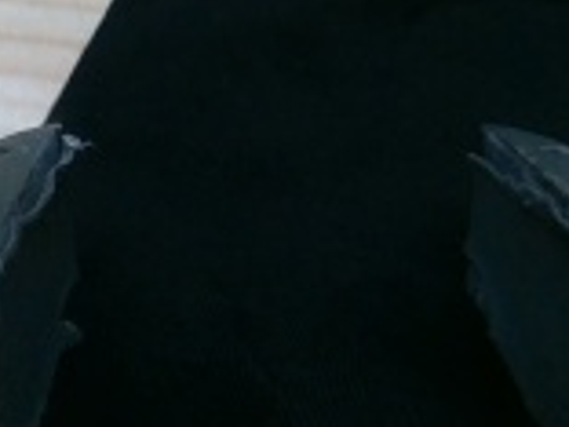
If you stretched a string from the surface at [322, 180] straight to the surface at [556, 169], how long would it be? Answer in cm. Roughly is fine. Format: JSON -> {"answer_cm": 3}
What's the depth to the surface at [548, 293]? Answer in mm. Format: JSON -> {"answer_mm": 82}
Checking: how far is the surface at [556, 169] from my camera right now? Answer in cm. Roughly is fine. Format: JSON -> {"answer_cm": 9}
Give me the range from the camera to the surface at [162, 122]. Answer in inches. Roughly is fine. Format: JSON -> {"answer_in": 4}
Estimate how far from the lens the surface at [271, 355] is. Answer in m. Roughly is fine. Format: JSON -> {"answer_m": 0.09}
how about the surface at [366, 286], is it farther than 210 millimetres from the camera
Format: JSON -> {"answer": false}
